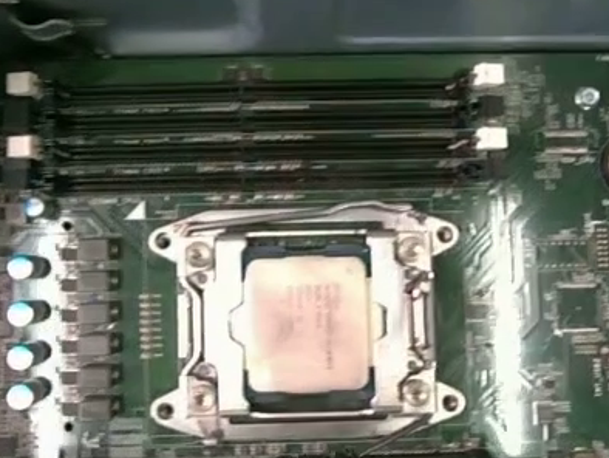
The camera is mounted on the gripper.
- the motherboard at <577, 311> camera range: 20.8 cm
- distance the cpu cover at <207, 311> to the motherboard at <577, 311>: 12.4 cm
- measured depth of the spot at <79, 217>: 20.3 cm
